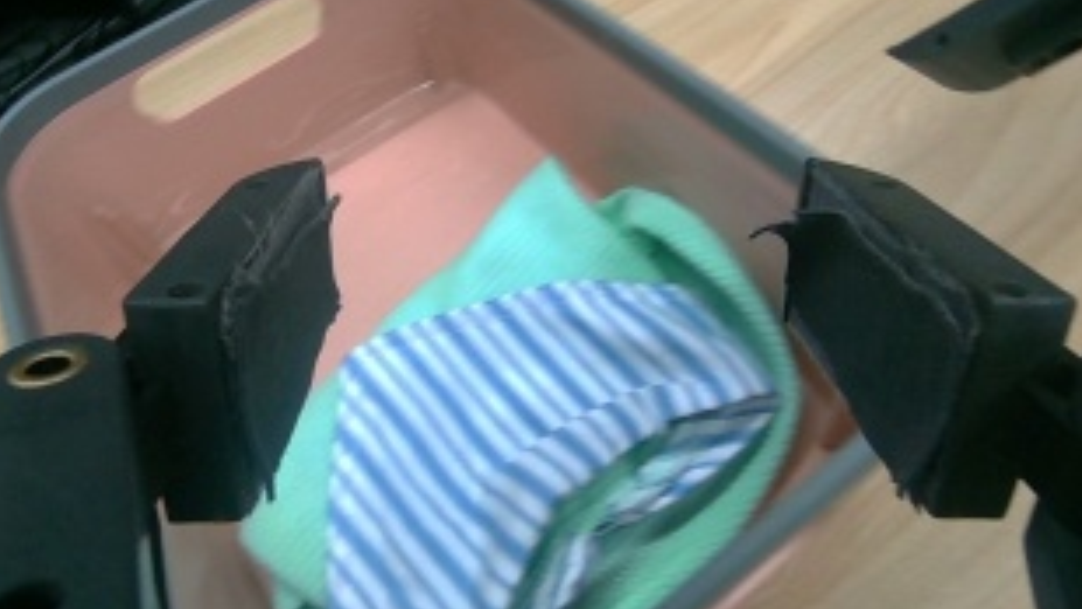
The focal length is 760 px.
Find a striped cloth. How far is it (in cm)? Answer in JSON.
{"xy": [565, 372], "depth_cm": 23.6}
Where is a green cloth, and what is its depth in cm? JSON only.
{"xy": [555, 239], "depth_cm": 26.2}
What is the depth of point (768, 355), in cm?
22.1
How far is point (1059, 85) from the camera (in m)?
0.298
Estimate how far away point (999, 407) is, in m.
0.072
